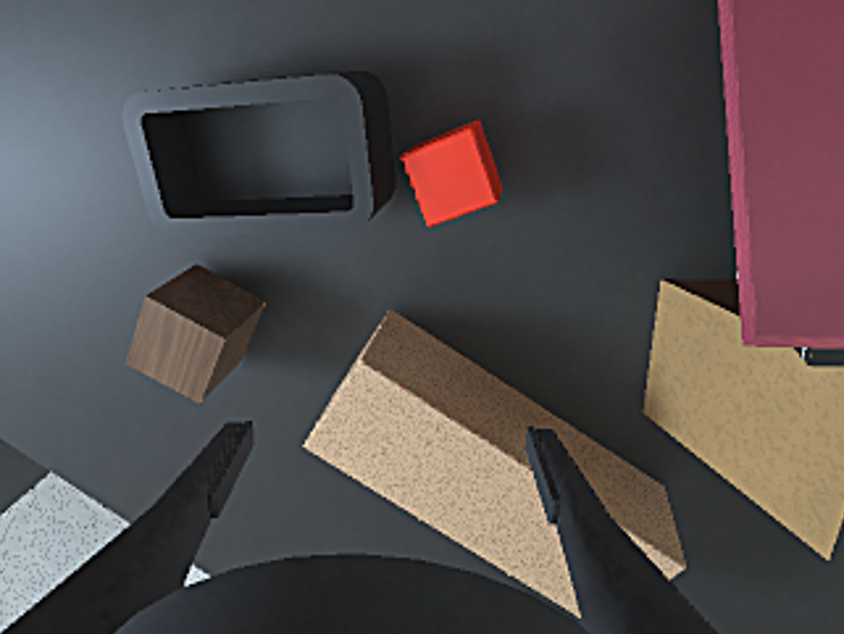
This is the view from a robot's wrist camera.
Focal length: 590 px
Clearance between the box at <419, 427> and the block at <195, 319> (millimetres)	61
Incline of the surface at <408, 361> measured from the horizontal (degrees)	90
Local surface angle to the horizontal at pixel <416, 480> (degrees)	0
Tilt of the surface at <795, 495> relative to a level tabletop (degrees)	62
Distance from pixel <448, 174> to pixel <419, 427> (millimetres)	119
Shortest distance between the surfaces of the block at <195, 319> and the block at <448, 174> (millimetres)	118
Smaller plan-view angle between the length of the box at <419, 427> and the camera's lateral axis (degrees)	32
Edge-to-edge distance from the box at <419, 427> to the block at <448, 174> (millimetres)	63
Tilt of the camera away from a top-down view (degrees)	26
